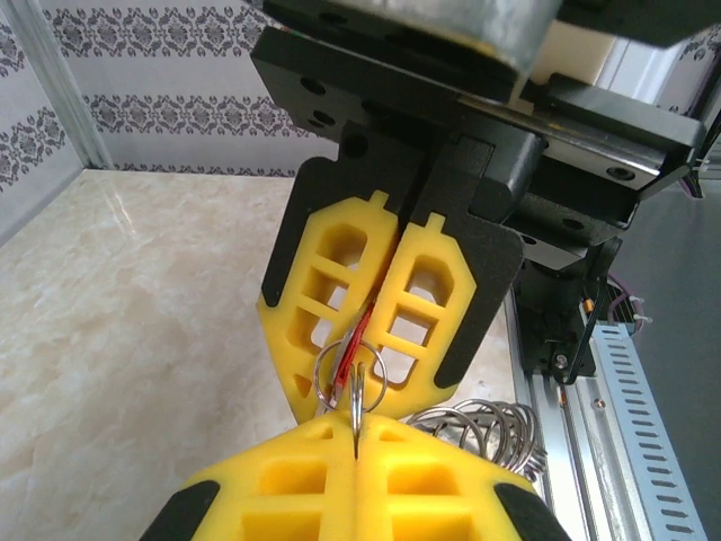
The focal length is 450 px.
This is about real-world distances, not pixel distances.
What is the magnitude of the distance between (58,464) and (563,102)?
486 millimetres

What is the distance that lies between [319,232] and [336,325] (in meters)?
0.02

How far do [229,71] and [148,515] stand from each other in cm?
62.8

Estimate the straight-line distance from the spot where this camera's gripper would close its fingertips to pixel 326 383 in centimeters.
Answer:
2.1

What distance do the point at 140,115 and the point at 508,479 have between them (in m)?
0.88

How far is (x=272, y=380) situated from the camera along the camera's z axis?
0.46 m

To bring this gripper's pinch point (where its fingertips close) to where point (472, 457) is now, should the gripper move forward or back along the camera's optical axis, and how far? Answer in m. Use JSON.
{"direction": "back", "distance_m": 0.021}

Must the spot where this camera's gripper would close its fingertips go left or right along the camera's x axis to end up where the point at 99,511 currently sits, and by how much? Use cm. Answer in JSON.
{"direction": "left", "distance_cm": 21.5}

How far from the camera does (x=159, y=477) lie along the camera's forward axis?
1.274 ft

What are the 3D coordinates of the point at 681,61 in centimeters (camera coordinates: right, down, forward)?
(44.6, -28.9, 59.6)

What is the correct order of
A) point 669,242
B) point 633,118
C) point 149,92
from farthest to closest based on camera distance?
1. point 149,92
2. point 669,242
3. point 633,118

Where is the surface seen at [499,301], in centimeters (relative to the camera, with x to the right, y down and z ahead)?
(3.3, 0.6, 10.1)

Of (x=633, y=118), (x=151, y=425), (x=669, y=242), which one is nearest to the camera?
(x=633, y=118)

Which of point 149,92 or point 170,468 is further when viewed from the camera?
point 149,92

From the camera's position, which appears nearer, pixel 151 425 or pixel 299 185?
pixel 299 185

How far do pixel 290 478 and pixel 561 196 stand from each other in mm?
96

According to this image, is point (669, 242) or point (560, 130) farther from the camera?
point (669, 242)

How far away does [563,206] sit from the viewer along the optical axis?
11.7cm

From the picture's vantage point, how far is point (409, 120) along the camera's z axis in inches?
4.08

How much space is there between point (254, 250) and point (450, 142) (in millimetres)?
528

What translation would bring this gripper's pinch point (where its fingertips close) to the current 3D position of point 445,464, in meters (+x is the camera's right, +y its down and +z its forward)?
(0.014, -0.004, -0.023)

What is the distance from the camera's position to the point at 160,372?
0.47 metres

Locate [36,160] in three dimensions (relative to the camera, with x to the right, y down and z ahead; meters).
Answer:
(-0.533, -0.191, 0.738)

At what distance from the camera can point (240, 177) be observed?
746 millimetres

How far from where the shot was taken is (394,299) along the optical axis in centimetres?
10.5

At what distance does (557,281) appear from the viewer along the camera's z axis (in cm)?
45.1

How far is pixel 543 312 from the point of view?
0.48 meters
